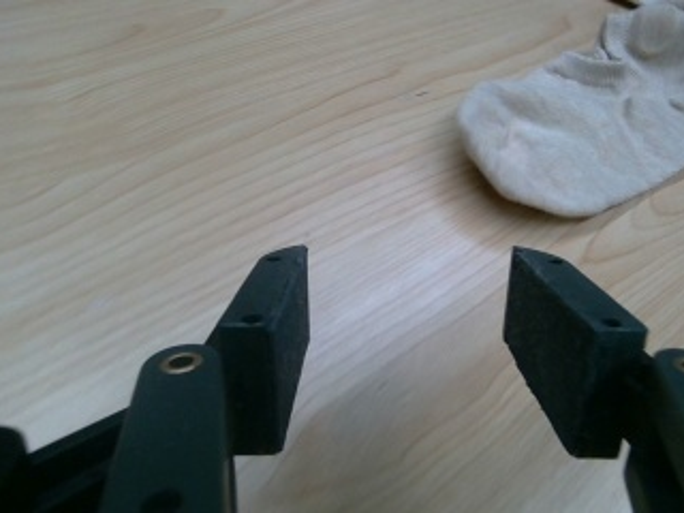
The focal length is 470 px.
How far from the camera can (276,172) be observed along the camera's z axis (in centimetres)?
18.1

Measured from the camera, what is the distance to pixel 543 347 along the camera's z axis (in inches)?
3.32

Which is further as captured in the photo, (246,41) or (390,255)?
(246,41)

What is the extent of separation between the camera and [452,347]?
140mm

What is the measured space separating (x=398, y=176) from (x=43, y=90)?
0.156 meters

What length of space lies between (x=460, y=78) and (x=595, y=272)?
0.122m

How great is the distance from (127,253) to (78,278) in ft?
0.052

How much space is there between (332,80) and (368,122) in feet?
0.114

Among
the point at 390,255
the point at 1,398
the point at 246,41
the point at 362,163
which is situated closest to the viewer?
the point at 1,398

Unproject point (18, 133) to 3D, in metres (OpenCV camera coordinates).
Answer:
(-0.126, -0.048, 0.185)

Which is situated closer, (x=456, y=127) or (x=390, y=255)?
(x=390, y=255)

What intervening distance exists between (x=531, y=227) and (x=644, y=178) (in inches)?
2.48

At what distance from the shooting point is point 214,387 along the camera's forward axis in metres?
0.062

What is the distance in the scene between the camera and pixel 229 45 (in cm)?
23.4

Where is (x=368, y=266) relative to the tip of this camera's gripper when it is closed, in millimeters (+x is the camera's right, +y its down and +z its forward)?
(-6, -4, 43)

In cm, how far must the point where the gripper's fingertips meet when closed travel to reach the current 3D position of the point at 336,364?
3.6

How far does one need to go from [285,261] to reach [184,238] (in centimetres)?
7.7

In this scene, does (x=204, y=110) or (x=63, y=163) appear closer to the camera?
(x=63, y=163)

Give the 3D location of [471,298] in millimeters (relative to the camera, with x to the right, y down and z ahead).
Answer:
(43, 14, 150)

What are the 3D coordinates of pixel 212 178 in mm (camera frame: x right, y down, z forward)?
(-48, -29, 177)

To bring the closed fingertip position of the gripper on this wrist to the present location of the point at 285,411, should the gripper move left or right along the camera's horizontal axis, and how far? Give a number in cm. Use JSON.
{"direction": "left", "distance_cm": 2.5}

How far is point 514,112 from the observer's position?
19.2cm

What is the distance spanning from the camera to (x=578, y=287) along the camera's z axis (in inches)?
3.23

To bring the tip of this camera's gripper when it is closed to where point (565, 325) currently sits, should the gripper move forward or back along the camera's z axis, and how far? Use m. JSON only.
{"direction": "back", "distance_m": 0.036}

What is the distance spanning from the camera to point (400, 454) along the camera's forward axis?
12.1 centimetres

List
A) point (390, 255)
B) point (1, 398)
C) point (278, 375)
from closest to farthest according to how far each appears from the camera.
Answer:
point (278, 375) < point (1, 398) < point (390, 255)

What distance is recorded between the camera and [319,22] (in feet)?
0.831
